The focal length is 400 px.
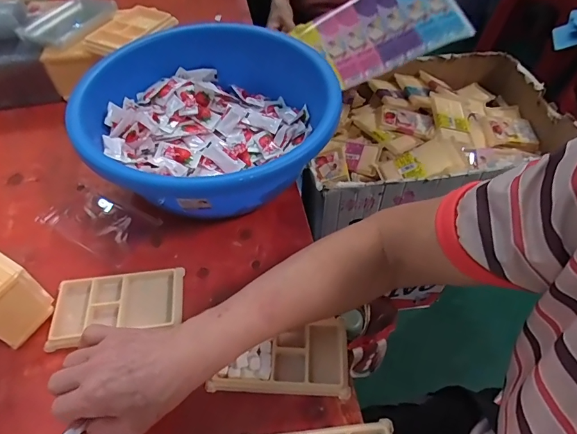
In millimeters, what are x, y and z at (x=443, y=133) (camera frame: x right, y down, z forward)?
(314, -169, 807)

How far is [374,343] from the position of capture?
867mm

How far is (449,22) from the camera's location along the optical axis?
72.4 centimetres

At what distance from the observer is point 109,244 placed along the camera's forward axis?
49.1cm

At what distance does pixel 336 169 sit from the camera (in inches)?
31.35

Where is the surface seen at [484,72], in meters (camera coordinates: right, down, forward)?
(0.470, -0.347, 0.957)

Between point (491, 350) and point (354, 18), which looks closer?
point (354, 18)

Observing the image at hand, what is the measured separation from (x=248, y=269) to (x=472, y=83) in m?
0.814

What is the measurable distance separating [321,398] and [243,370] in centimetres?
8.0

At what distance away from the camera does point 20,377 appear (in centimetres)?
39.7

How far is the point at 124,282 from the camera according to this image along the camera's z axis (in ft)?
1.470

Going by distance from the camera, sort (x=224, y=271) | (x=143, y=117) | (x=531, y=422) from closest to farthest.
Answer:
(x=531, y=422) < (x=224, y=271) < (x=143, y=117)

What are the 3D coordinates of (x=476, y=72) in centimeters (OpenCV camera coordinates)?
(45.5, -34.8, 96.2)

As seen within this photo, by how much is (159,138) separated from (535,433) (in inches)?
19.89

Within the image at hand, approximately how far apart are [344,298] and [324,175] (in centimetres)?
47.0

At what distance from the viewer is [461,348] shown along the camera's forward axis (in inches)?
40.06

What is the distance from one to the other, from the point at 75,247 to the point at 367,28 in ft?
2.039

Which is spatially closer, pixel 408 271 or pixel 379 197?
pixel 408 271

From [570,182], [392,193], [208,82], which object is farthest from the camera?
[392,193]

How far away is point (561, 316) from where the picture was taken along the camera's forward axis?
0.253m

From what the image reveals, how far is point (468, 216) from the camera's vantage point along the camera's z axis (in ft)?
0.934

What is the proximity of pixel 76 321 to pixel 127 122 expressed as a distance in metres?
0.254
